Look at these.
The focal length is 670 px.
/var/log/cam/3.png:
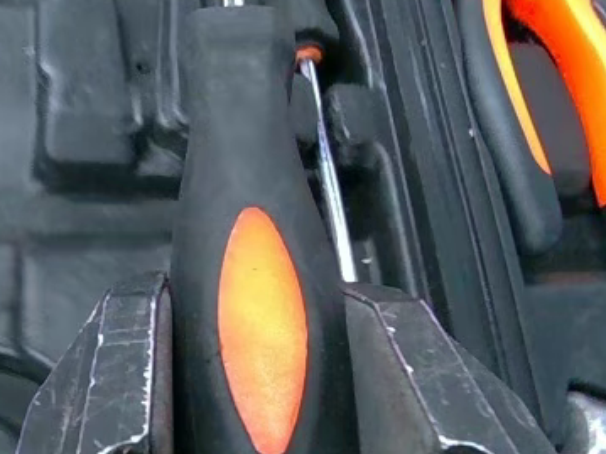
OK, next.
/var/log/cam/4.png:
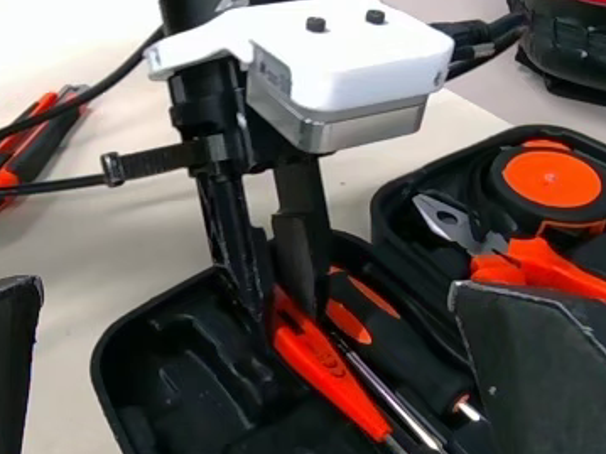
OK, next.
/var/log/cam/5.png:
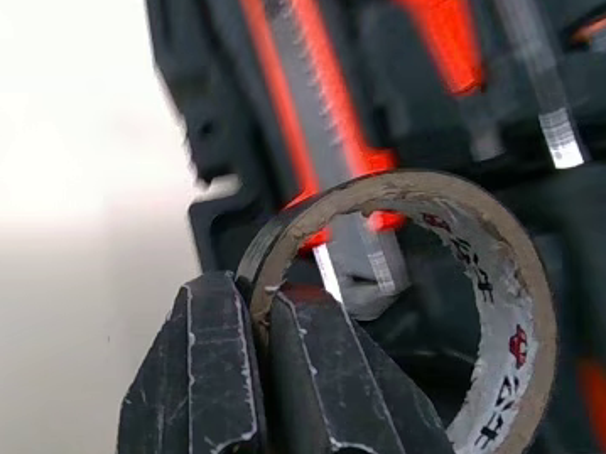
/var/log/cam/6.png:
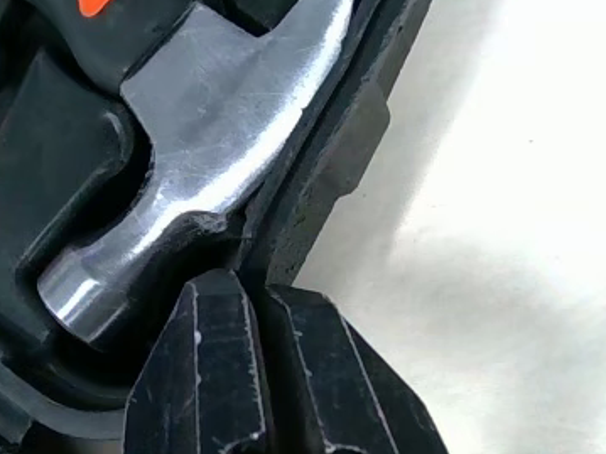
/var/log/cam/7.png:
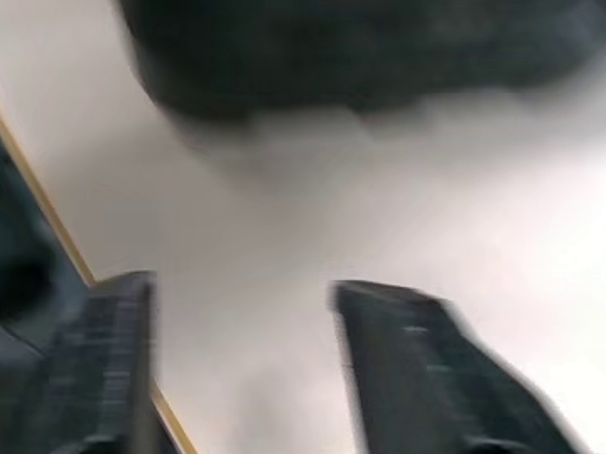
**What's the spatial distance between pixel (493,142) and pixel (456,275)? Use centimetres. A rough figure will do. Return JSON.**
{"answer_cm": 4}

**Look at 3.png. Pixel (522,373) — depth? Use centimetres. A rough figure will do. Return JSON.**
{"answer_cm": 12}

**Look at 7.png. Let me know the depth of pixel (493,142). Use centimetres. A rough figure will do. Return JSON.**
{"answer_cm": 19}

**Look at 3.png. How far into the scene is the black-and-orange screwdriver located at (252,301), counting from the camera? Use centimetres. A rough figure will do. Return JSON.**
{"answer_cm": 8}

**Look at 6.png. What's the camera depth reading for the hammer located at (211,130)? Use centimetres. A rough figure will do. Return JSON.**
{"answer_cm": 12}

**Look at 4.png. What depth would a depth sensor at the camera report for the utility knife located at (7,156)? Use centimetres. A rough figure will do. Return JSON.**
{"answer_cm": 37}

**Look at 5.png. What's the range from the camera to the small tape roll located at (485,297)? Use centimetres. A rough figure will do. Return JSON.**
{"answer_cm": 14}

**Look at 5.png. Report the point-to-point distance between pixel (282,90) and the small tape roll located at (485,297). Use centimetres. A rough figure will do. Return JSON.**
{"answer_cm": 7}

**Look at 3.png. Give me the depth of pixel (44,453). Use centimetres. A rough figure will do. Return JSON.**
{"answer_cm": 6}

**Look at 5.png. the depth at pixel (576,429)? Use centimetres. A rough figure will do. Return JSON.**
{"answer_cm": 15}

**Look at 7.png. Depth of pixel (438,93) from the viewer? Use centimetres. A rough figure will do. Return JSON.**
{"answer_cm": 18}

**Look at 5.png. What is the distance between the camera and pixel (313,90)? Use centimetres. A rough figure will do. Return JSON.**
{"answer_cm": 17}

